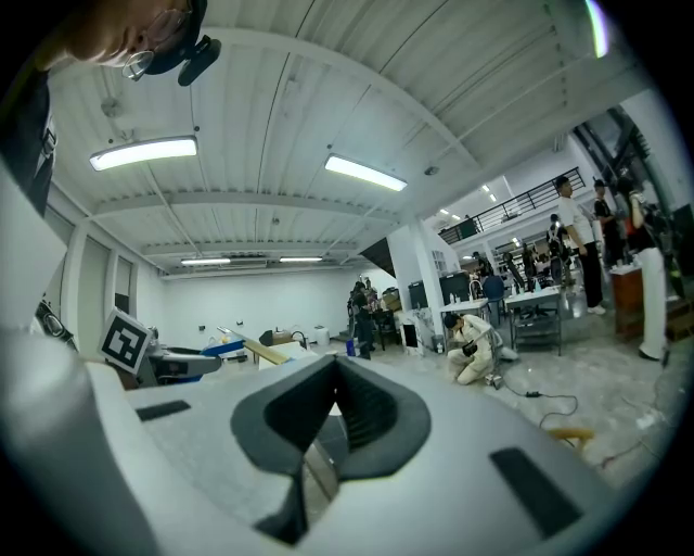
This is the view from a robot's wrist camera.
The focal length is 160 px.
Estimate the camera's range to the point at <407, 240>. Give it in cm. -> 407.4 cm
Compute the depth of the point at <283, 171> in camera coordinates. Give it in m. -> 1.790 m
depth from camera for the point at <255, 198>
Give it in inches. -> 80.5 in
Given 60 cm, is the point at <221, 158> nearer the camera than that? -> no
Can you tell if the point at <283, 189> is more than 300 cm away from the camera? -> no
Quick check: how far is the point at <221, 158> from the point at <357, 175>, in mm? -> 1561 mm
